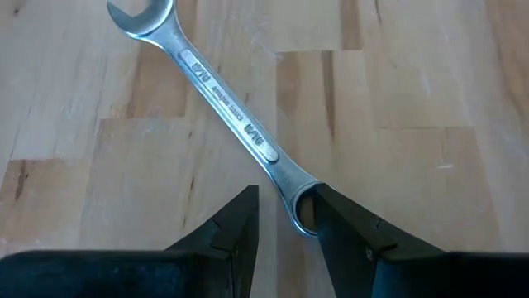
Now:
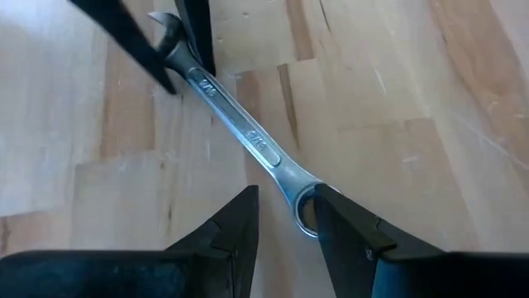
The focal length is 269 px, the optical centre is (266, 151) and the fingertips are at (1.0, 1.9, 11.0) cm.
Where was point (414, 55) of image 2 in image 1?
[464, 62]
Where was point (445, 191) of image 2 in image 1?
[476, 202]
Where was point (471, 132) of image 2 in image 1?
[513, 147]
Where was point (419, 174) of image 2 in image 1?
[452, 182]
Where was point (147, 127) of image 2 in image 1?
[179, 93]
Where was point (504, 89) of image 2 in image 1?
out of view
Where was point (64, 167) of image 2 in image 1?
[89, 120]
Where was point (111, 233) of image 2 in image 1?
[130, 195]
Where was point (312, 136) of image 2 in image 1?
[349, 129]
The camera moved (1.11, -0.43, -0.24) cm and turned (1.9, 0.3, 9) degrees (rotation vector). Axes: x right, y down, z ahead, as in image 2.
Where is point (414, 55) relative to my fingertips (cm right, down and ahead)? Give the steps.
Match in image 1: (464, 62)
Lens distortion: small
Without the rotation = (464, 62) rotated by (-1.9, -0.3, -9) degrees = (444, 43)
Shift in x = 444 - 414 = 30 px
Pixels from centre = 444 - 266 = 178 px
Depth = (focal length · move right - pixels from centre · move ahead) / shift = (269 · 1.11 - 178 · (-0.24)) / 30 = (298.59 - (-42.72)) / 30 = 341.31 / 30 = 11.4 cm
Right of the camera = (x - centre x) · depth / focal length = (414 - 266) · 11.4 / 269 = 6.3 cm
Down from the camera = (y - centre y) · depth / focal length = (55 - 151) · 11.4 / 269 = -4.1 cm
From the fingertips = (right, down, depth) - fingertips = (6.3, -4.1, 11.4) - (1.0, 1.9, 11.0) = (5.3, -6.0, 0.4) cm
Between the fingers? no
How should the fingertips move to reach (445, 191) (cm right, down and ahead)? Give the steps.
Match in image 1: (476, 202)
Lens distortion: small
Without the rotation = (476, 202) rotated by (-1.9, -0.3, -9) degrees = (481, 178)
Shift in x = 481 - 445 = 36 px
Pixels from centre = 481 - 266 = 215 px
Depth = (focal length · move right - pixels from centre · move ahead) / shift = (269 · 1.11 - 215 · (-0.24)) / 36 = (298.59 - (-51.6)) / 36 = 350.19 / 36 = 9.7 cm
Right of the camera = (x - centre x) · depth / focal length = (445 - 266) · 9.7 / 269 = 6.5 cm
Down from the camera = (y - centre y) · depth / focal length = (191 - 151) · 9.7 / 269 = 1.4 cm
From the fingertips = (right, down, depth) - fingertips = (6.5, 1.4, 9.7) - (1.0, 1.9, 11.0) = (5.5, -0.5, -1.3) cm
Between the fingers? no
